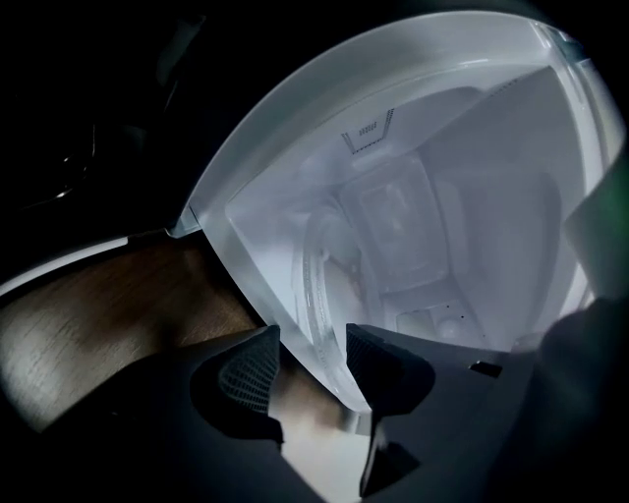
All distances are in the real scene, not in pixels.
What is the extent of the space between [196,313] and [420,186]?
0.350 metres

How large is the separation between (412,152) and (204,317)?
343mm

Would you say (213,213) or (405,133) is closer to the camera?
(213,213)

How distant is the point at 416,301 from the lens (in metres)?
0.270

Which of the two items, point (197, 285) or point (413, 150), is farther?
point (413, 150)

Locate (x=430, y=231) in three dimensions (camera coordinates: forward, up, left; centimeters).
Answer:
(24.8, 4.4, -23.1)

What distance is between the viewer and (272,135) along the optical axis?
0.041 m

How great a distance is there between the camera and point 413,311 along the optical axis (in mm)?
252

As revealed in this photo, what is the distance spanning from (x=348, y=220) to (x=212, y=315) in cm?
27.7

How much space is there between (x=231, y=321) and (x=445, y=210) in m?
0.342

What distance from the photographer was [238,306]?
10.7 centimetres

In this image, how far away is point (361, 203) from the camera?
28.8cm

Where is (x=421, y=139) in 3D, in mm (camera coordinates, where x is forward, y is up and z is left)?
(151, 159, -150)

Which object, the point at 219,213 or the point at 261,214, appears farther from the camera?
the point at 261,214

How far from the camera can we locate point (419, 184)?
0.226 metres

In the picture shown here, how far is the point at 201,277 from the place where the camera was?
0.089 metres

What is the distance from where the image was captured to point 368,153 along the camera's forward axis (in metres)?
0.200

